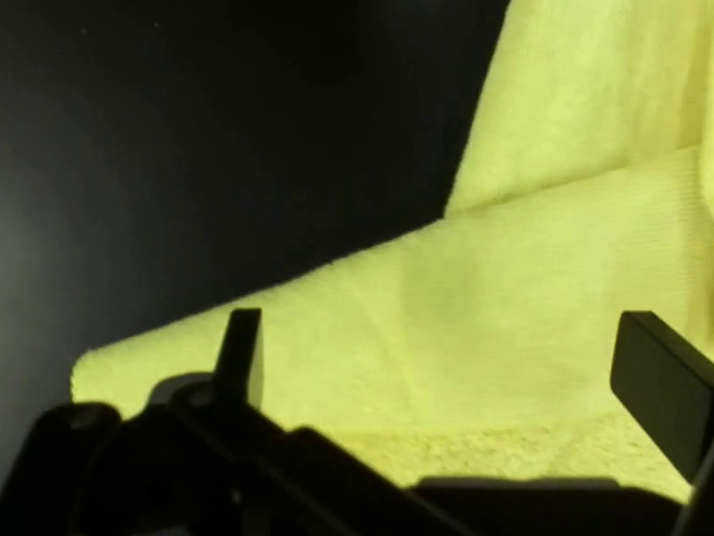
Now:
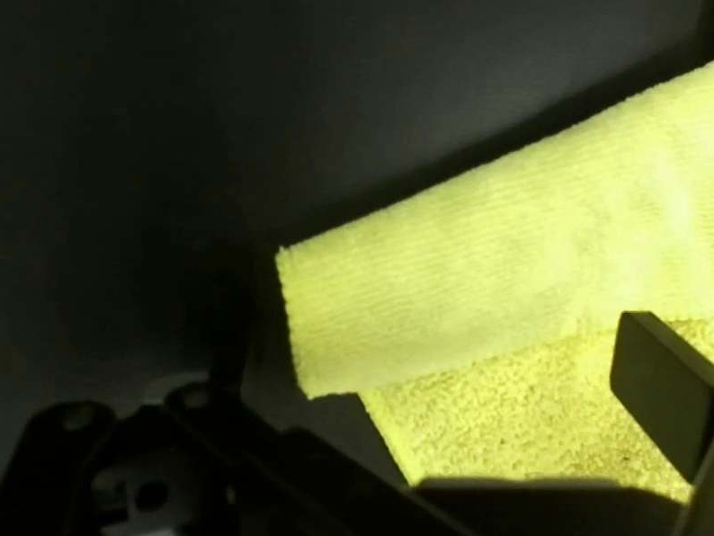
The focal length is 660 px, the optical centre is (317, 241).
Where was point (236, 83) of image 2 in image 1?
[81, 231]
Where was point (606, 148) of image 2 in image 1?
[321, 282]
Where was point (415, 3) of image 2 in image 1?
[197, 180]
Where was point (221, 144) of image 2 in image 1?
[71, 267]
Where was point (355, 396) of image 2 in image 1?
hidden
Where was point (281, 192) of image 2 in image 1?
[107, 299]
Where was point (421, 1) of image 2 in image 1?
[201, 179]
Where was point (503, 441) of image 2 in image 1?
hidden
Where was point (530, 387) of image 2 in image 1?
hidden
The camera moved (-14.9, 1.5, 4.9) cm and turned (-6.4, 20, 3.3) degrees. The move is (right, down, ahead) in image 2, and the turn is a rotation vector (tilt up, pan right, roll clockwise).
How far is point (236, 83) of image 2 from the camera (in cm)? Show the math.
Match in image 1: (81, 231)
Lens distortion: small
With the camera's turn undone = (81, 231) rotated by (6.4, -20, -3.3) degrees = (-237, 170)
Disparity in x = -237 - 236 = -473 px
Pixels from centre = -237 - 317 = -554 px
Depth = (focal length * move right - pixels from centre * move ahead) / disparity = (660 * (-14.9) - (-554) * 4.9) / (-473) = (-9834 - (-2714.6)) / (-473) = -7119.4 / (-473) = 15.1 cm
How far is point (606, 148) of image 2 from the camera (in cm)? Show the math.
Match in image 1: (321, 282)
Lens distortion: small
With the camera's turn undone = (321, 282) rotated by (6.4, -20, -3.3) degrees = (82, 214)
Disparity in x = 82 - 606 = -524 px
Pixels from centre = 82 - 317 = -235 px
Depth = (focal length * move right - pixels from centre * move ahead) / disparity = (660 * (-14.9) - (-235) * 4.9) / (-524) = (-9834 - (-1151.5)) / (-524) = -8682.5 / (-524) = 16.6 cm
